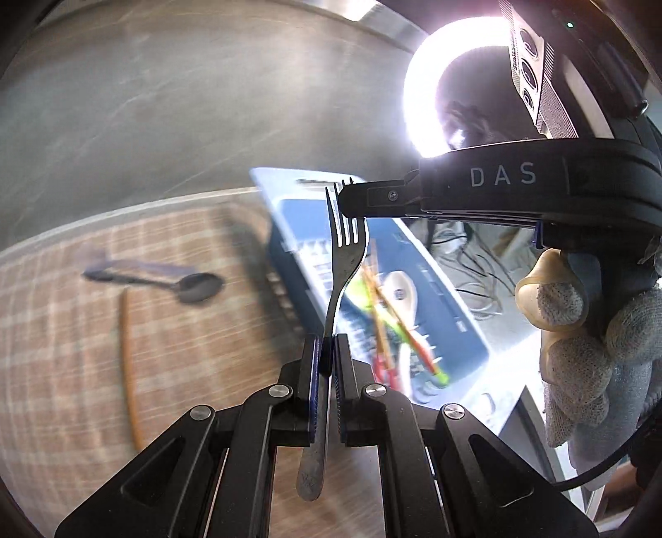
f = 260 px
Q1. please estimate depth for the surface at column 322, row 56
In centimeters, please.
A1. 27.0

Q2. Distance of the surface at column 486, row 284 from the lens (centimeters)?
A2. 55.3

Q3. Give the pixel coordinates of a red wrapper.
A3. red wrapper not found

